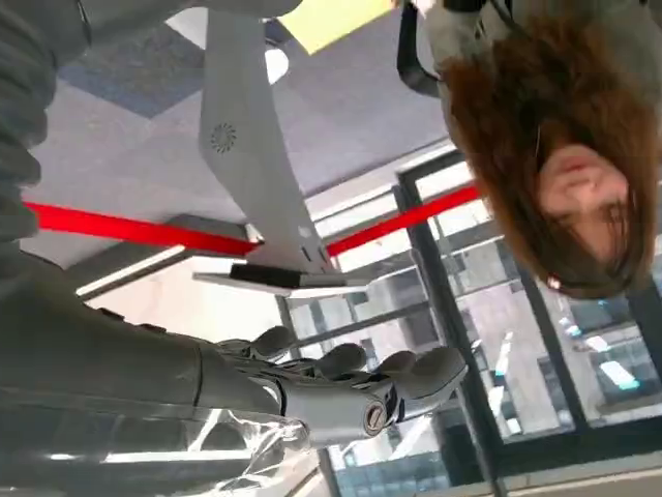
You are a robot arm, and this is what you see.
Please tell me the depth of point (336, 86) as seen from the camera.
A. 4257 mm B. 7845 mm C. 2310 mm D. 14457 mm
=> C.
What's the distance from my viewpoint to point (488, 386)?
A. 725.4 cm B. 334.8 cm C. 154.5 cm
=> B.
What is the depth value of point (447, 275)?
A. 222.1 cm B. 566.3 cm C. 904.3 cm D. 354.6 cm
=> D.
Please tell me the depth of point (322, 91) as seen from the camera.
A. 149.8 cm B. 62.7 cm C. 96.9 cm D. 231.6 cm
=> D.
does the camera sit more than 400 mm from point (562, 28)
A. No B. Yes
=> B.
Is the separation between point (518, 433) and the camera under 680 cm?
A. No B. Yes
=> B.
